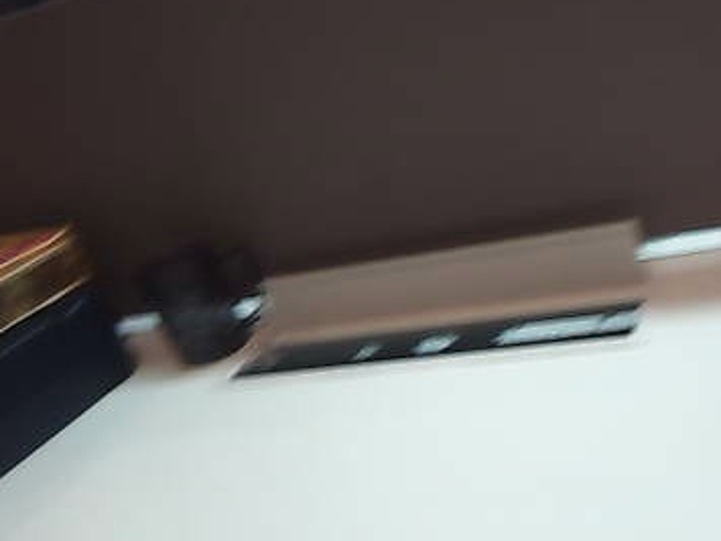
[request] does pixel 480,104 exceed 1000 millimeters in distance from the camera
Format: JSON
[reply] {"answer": false}
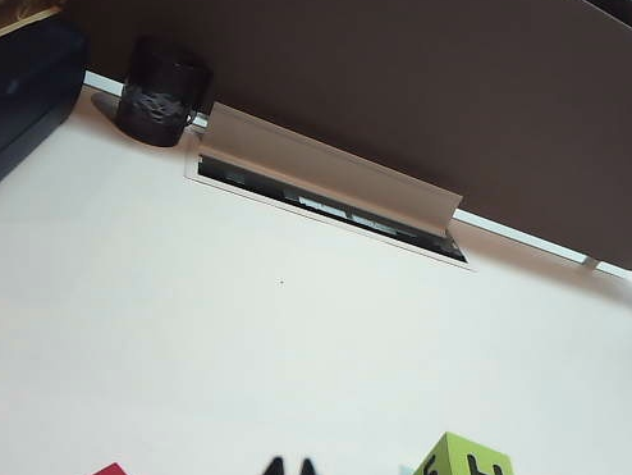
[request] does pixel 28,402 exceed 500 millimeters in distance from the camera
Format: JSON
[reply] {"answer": false}
